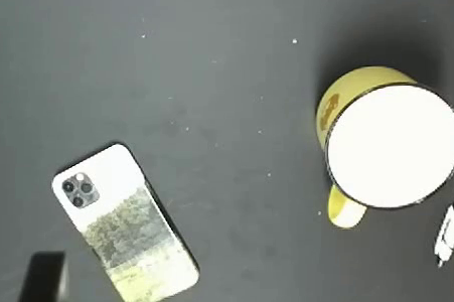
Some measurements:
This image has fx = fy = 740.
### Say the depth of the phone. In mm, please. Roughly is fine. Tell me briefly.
About 657 millimeters.

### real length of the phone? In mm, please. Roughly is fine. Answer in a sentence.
It measures roughly 150 millimeters.

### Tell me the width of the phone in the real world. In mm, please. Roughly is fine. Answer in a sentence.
I'd estimate 74 millimeters.

